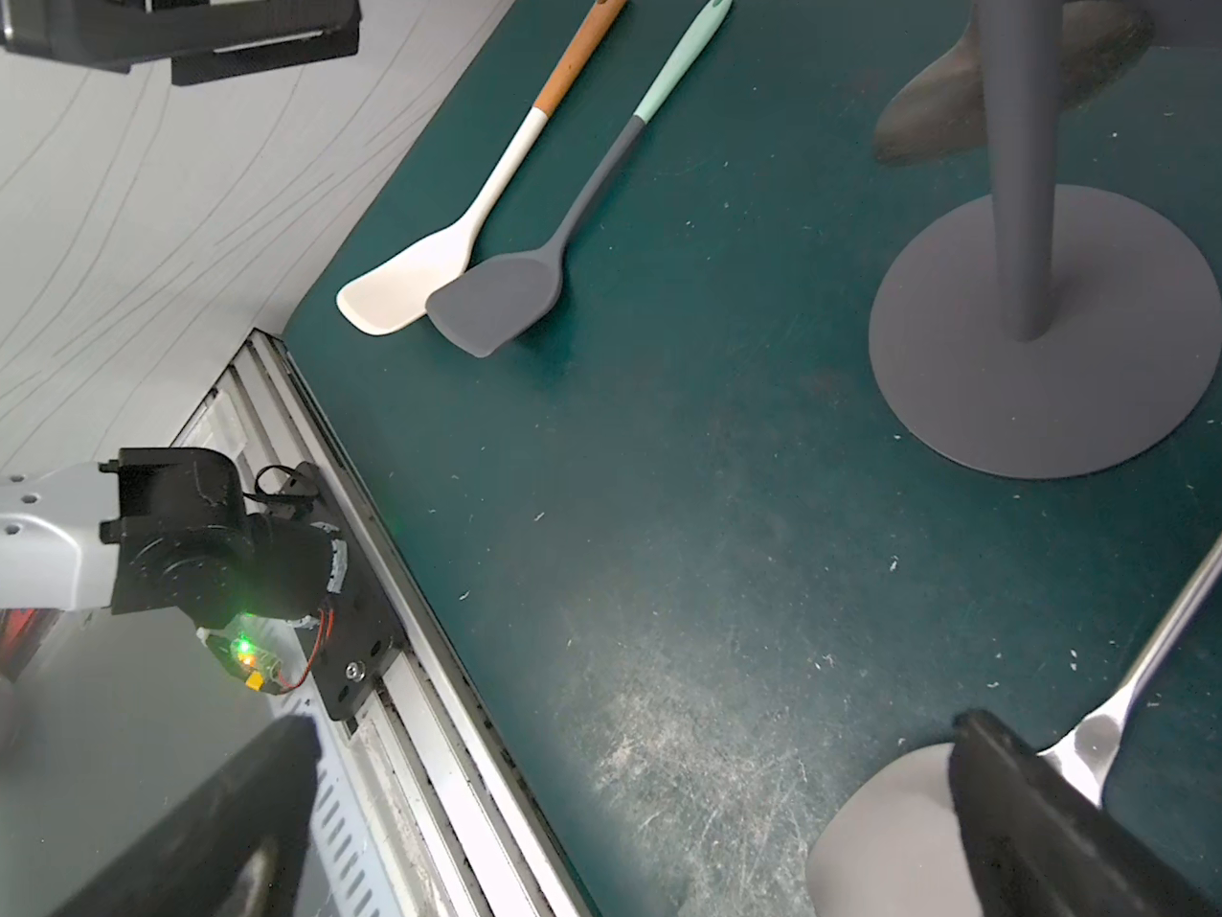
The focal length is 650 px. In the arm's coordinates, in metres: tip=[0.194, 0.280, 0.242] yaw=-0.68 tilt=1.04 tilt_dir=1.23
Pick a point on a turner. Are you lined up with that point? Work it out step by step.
Turner: at (886, 863)
Where the gripper would land if lowered vertically: (895, 756)
Gap right in the picture ≈ -0.009 m
Gap up in the picture ≈ -0.035 m
Picture right, in the arm's axes = (cos(yaw), sin(yaw)) = (cos(-0.68), sin(-0.68)) = (0.778, -0.629)
Picture up, in the arm's axes = (-sin(yaw), cos(yaw)) = (0.629, 0.778)
Move = gap right × picture right + gap up × picture up = -0.009 × (0.778, -0.629) + (-0.035) × (0.629, 0.778) = (-0.029, -0.022) m
Goal = tip + move = (0.194, 0.280) + (-0.029, -0.022) = (0.165, 0.258) m
Length of the move = √((-0.029)² + (-0.022)²) = 0.036 m
Lined up (within 0.02 m)? 0.036 ≥ 0.02, so no
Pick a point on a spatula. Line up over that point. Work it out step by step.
Spatula: at (503, 296)
Where the gripper would land if lowered vertically: (895, 756)
Gap right in the picture ≈ -0.217 m
Gap up in the picture ≈ 0.273 m
Picture right, in the arm's axes = (cos(yaw), sin(yaw)) = (cos(-0.68), sin(-0.68)) = (0.778, -0.629)
Picture up, in the arm's axes = (-sin(yaw), cos(yaw)) = (0.629, 0.778)
Move = gap right × picture right + gap up × picture up = -0.217 × (0.778, -0.629) + 0.273 × (0.629, 0.778) = (0.003, 0.349) m
Goal = tip + move = (0.194, 0.280) + (0.003, 0.349) = (0.197, 0.629) m
Length of the move = √(0.003² + 0.349²) = 0.349 m
Lined up already (within 0.02 m)? 0.349 ≥ 0.02, so no
